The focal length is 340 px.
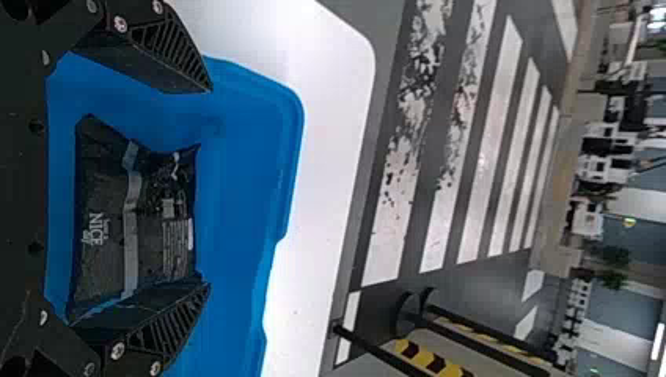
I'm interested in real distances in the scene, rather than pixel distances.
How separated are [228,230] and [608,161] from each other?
932.7 cm

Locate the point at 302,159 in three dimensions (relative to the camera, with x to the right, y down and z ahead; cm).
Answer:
(-3.5, -3.2, 38.6)

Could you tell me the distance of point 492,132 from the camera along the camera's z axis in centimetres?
315.5

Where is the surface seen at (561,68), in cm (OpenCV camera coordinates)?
(336.4, -175.7, 496.3)

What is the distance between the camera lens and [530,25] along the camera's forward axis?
11.345 ft

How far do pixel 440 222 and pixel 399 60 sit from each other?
4.324 feet

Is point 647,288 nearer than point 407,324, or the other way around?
point 407,324

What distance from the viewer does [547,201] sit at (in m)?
5.91

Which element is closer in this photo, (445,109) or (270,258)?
(270,258)

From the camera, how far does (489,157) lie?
320.1 cm

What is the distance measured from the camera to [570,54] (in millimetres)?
5311

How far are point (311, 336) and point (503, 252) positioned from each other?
4365 millimetres

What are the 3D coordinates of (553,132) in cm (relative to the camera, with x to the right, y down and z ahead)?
(347.4, -86.2, 531.7)

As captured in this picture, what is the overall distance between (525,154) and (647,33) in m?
5.01

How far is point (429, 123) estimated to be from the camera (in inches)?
86.56

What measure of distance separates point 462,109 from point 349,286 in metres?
1.60

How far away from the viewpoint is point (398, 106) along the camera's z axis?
1892mm

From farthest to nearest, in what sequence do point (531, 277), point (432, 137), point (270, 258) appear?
point (531, 277) > point (432, 137) > point (270, 258)

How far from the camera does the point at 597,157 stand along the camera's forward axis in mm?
7427

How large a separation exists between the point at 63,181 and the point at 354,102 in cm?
31.9

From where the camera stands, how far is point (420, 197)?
2.28 meters

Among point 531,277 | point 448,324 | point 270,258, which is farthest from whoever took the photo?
point 531,277

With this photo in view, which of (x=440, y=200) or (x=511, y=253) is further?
(x=511, y=253)
